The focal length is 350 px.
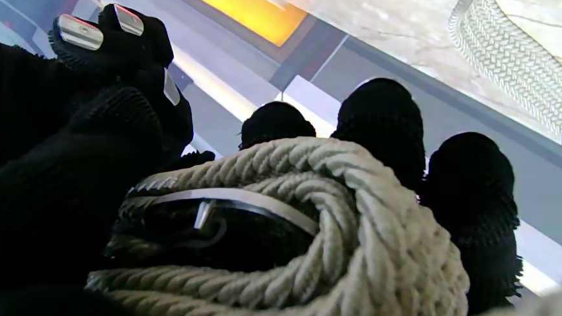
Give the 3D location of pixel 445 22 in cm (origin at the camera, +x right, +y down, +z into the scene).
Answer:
(12.6, -10.4, 26.6)

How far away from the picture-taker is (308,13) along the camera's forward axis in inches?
20.05

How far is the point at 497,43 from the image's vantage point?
0.724 feet

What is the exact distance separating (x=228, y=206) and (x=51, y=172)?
0.119ft

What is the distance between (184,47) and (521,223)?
522 millimetres

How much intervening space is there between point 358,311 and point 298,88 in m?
0.437

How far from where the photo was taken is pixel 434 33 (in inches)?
11.82

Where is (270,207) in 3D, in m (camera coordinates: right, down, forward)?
(-0.002, 0.011, 0.079)

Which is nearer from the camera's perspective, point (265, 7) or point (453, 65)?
point (453, 65)

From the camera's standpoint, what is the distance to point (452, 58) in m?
0.327

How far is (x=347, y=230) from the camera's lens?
7.2 cm

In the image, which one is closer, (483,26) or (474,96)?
(483,26)

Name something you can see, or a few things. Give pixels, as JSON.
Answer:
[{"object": "beige braided belt", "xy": [334, 228]}]

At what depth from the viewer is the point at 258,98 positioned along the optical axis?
502 millimetres

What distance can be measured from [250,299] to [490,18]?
229 millimetres

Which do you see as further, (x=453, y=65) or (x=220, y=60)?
(x=220, y=60)

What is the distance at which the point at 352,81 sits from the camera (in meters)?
0.457

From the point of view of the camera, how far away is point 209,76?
0.543 meters
